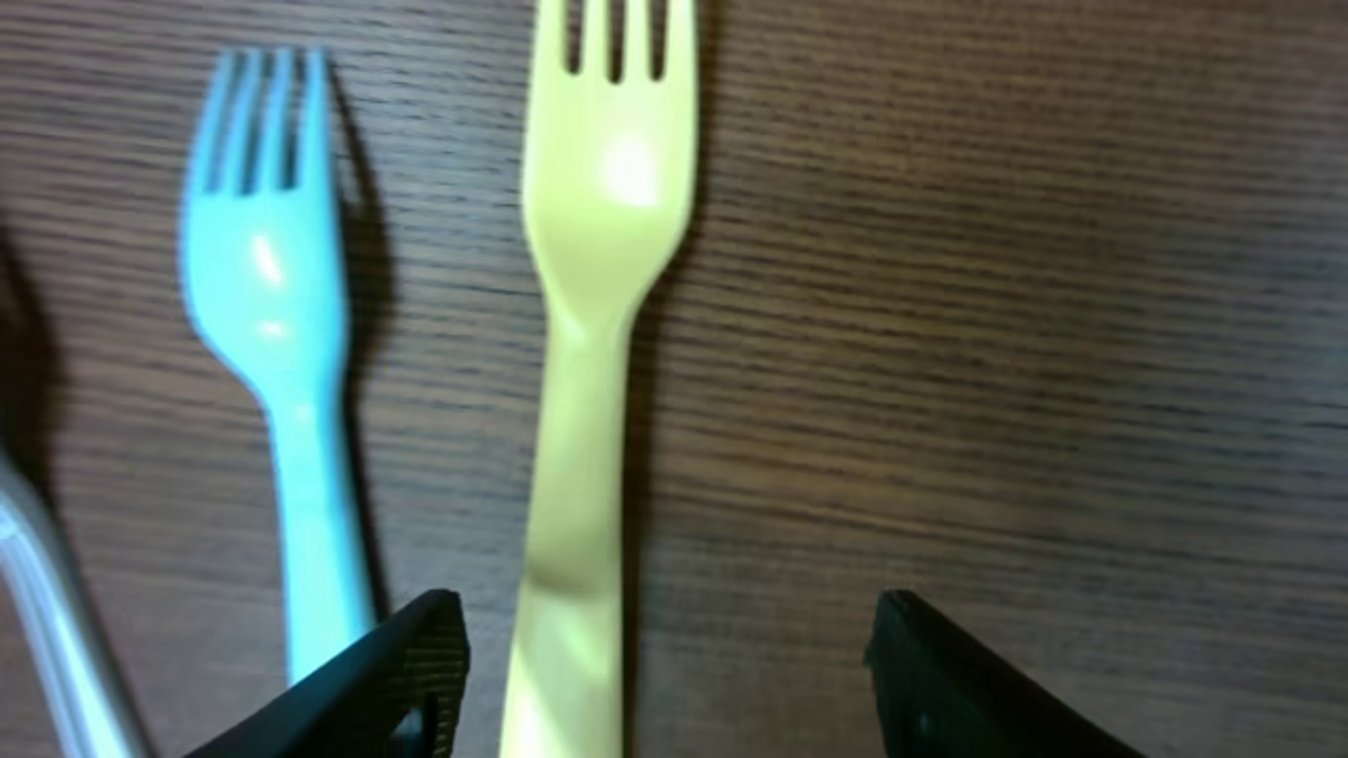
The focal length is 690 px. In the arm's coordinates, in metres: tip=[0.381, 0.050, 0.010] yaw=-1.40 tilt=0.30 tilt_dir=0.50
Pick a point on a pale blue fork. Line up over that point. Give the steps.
Pale blue fork: pixel (264, 276)
Where the gripper would land: (682, 553)
Offset right in the picture ≈ -0.064 m
Offset up in the picture ≈ 0.047 m
Picture right, in the arm's axes = (cos(yaw), sin(yaw)) = (cos(-1.40), sin(-1.40)) = (0.170, -0.985)
Picture up, in the arm's axes = (-sin(yaw), cos(yaw)) = (0.985, 0.170)
Move = offset right * picture right + offset up * picture up = -0.064 * (0.170, -0.985) + 0.047 * (0.985, 0.170) = (0.035, 0.071) m
Goal = tip + move = (0.381, 0.050) + (0.035, 0.071) = (0.416, 0.121) m
Distance to move = sqrt(0.035^2 + 0.071^2) = 0.079 m
Lined up to begin with (within 0.02 m)? 0.079 >= 0.02, so no
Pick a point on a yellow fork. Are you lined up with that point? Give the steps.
Yellow fork: pixel (611, 135)
Where the gripper would land: (682, 553)
Offset right in the picture ≈ -0.011 m
Offset up in the picture ≈ 0.068 m
Picture right, in the arm's axes = (cos(yaw), sin(yaw)) = (cos(-1.40), sin(-1.40)) = (0.170, -0.985)
Picture up, in the arm's axes = (-sin(yaw), cos(yaw)) = (0.985, 0.170)
Move = offset right * picture right + offset up * picture up = -0.011 * (0.170, -0.985) + 0.068 * (0.985, 0.170) = (0.065, 0.022) m
Goal = tip + move = (0.381, 0.050) + (0.065, 0.022) = (0.446, 0.072) m
Distance to move = sqrt(0.065^2 + 0.022^2) = 0.069 m
Lined up (within 0.02 m)? 0.069 >= 0.02, so no
